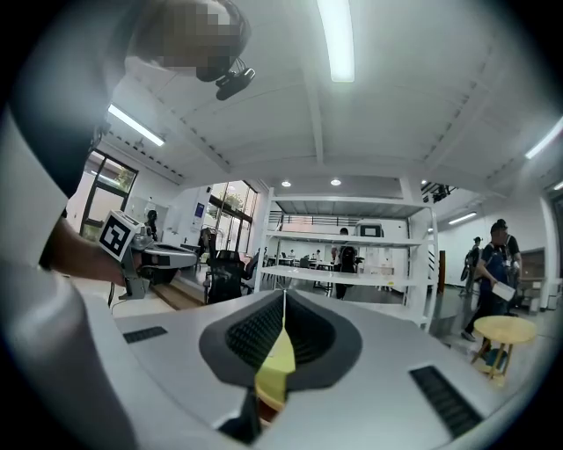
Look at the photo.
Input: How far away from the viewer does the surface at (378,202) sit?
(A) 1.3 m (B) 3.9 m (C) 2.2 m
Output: (A)
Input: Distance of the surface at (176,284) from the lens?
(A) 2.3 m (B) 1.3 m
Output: (A)
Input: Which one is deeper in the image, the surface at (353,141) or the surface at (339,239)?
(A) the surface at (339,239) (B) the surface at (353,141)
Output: (B)
